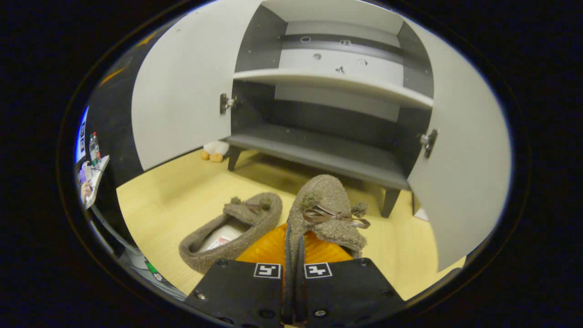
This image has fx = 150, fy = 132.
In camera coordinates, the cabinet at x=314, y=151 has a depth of 32.5 centimetres.
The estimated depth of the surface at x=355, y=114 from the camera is 44.1 centimetres.
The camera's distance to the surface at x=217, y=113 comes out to 30.3 centimetres.
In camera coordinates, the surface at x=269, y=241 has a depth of 10.1 centimetres.
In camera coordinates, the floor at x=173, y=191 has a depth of 29.3 centimetres.
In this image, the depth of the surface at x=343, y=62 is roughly 38.2 centimetres.
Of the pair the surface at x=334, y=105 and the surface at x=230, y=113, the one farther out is the surface at x=334, y=105.
